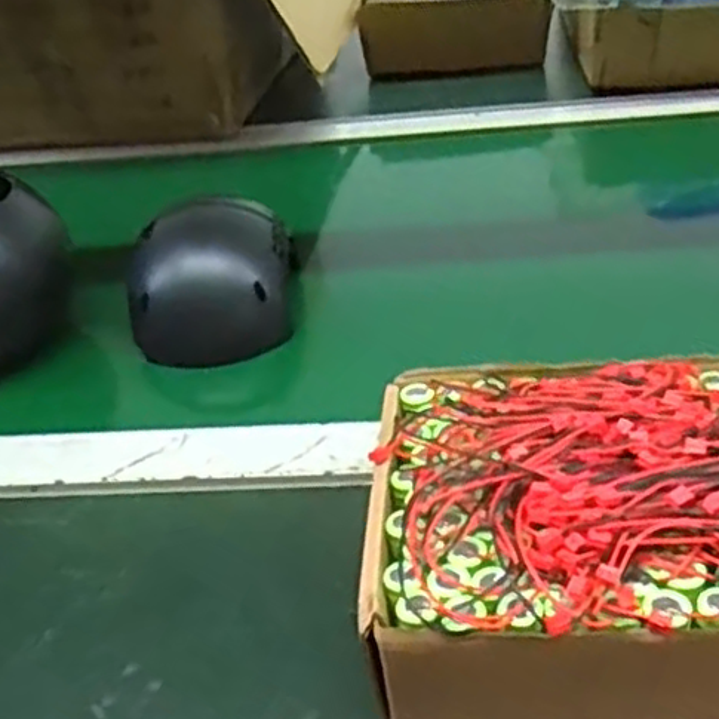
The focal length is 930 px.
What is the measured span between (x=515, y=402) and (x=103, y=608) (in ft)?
0.61

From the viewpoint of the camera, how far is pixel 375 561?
11.89 inches

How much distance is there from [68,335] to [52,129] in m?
0.35

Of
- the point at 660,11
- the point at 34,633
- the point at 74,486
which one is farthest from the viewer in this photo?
the point at 660,11

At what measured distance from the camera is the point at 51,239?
0.56 metres

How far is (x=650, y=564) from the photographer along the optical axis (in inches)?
11.32

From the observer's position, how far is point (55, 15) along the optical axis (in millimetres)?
796

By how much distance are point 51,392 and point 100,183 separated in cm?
29.3

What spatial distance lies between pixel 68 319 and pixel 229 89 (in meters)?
0.32

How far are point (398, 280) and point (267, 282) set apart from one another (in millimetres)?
98

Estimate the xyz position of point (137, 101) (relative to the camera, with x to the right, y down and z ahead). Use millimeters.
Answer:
(-194, -224, 828)

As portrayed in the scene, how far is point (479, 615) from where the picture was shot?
0.28 metres

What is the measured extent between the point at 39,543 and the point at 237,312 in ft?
0.57

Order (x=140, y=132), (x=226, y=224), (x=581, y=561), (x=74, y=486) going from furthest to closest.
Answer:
(x=140, y=132)
(x=226, y=224)
(x=74, y=486)
(x=581, y=561)

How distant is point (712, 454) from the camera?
1.017 ft

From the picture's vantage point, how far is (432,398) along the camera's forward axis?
382mm

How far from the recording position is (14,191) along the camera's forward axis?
539 millimetres

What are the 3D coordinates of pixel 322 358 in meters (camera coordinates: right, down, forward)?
(-0.023, -0.001, 0.591)

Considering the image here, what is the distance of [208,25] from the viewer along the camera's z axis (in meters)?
0.79

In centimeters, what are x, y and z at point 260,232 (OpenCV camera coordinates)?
(-5.6, -7.2, 53.6)

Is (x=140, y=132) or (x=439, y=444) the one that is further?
(x=140, y=132)

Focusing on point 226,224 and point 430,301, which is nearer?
point 226,224

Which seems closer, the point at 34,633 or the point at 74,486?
the point at 34,633
